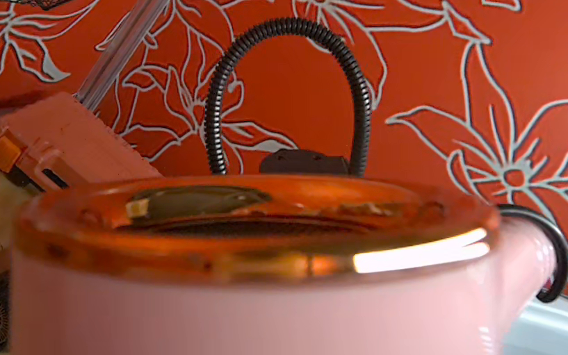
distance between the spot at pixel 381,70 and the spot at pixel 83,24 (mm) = 512
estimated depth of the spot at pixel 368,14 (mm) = 751
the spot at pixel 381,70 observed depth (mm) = 763
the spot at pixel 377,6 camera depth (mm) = 744
